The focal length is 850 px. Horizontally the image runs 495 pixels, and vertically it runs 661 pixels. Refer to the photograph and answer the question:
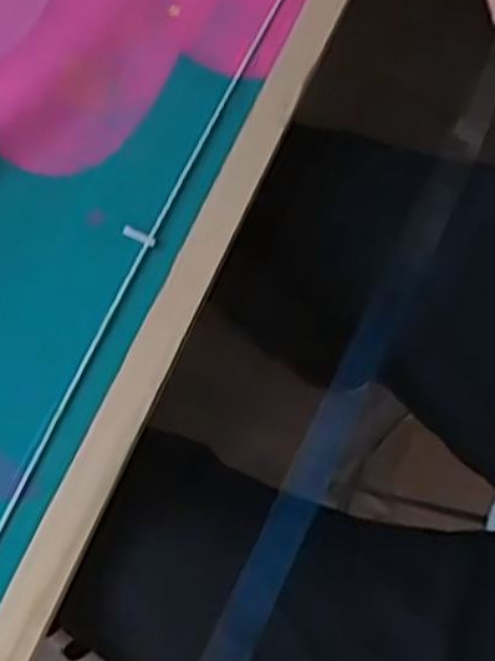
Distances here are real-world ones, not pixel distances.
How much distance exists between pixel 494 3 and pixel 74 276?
249 mm

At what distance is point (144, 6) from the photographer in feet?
1.49

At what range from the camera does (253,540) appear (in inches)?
19.68

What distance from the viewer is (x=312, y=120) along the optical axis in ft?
1.78

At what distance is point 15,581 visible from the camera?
42.1cm

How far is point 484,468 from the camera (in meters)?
0.50

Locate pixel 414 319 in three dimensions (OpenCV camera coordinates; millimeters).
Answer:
(91, -8, 482)

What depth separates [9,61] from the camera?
1.458 feet

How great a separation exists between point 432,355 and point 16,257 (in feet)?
0.75

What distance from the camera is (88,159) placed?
44.0 cm

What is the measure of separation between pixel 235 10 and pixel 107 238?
0.15m

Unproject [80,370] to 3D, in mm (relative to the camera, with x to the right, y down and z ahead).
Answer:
(-86, 19, 438)

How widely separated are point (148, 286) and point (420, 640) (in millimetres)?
206

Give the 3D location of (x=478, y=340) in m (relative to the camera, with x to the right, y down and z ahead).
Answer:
(0.122, 0.003, 0.472)

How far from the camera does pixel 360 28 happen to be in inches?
20.99

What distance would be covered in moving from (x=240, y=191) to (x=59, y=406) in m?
0.15

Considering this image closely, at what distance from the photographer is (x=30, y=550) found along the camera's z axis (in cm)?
42.5

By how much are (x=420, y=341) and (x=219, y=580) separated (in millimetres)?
170
